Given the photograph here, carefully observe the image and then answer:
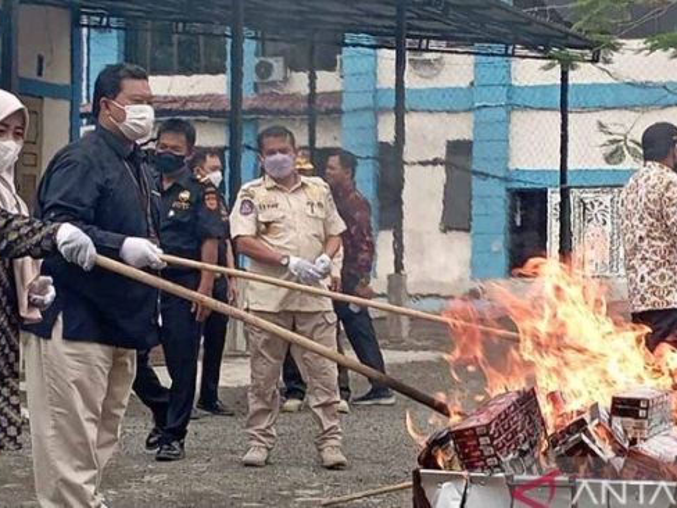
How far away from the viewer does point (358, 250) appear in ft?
35.6

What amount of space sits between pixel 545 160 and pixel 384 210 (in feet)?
8.19

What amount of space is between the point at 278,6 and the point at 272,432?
769cm

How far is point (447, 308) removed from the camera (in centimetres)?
633

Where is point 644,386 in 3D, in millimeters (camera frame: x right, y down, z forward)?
(1166, 505, 5538)

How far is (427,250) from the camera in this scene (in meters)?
21.9

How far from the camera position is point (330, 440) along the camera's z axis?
8.10m

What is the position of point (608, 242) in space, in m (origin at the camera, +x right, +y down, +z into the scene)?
(3.59, -0.16, 19.33)

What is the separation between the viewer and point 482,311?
629 cm

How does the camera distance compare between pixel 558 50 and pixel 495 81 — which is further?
pixel 495 81

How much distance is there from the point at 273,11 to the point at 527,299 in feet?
32.6

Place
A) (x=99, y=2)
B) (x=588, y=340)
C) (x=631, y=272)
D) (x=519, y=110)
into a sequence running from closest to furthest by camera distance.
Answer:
(x=588, y=340)
(x=631, y=272)
(x=99, y=2)
(x=519, y=110)

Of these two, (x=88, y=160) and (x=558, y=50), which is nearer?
(x=88, y=160)

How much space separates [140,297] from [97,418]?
20.8 inches

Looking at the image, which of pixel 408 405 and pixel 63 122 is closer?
pixel 408 405

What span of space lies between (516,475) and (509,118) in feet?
57.5

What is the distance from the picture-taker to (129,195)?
6193mm

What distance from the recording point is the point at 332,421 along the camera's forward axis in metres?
8.11

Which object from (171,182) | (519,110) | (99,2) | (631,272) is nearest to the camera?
(631,272)

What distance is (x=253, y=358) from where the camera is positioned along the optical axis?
8.20m

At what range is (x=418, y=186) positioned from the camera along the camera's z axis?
22075 mm

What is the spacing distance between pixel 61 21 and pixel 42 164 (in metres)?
1.51

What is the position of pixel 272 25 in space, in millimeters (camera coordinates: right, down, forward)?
(-748, -2590, 16564)
